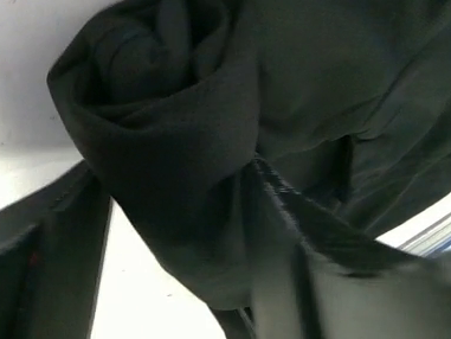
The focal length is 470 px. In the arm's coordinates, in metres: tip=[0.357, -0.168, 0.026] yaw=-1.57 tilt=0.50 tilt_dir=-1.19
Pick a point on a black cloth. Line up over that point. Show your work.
Black cloth: pixel (391, 48)
Going straight down, the gripper lands at: (177, 160)
Gap right in the image ≈ 0.089 m
Gap up in the image ≈ 0.016 m
Image right, in the arm's axes = (cos(yaw), sin(yaw)) = (cos(-1.57), sin(-1.57)) = (0.001, -1.000)
Image up, in the arm's axes = (-sin(yaw), cos(yaw)) = (1.000, 0.001)
Move = gap right × image right + gap up × image up = 0.089 × (0.001, -1.000) + 0.016 × (1.000, 0.001) = (0.016, -0.089) m
Goal = tip + move = (0.357, -0.168) + (0.016, -0.089) = (0.373, -0.257) m
Length of the move = √(0.016² + (-0.089)²) = 0.090 m
Lined up to begin with (within 0.02 m)? 0.090 ≥ 0.02, so no
